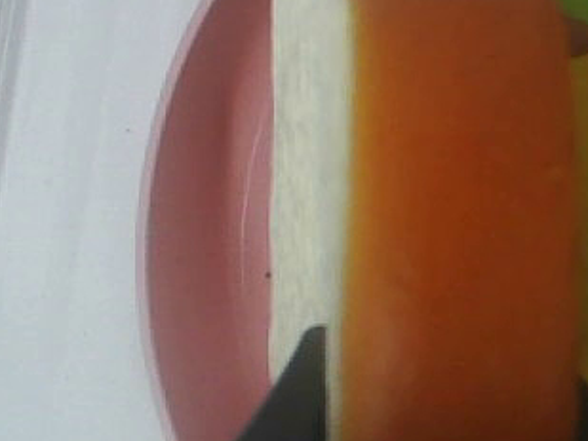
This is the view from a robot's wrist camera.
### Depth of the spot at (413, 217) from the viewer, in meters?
0.069 m

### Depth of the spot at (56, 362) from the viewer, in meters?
0.287 m

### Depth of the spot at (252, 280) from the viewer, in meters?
0.242 m

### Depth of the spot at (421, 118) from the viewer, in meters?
0.070 m

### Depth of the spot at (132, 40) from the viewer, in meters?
0.268 m

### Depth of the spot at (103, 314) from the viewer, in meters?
0.278 m

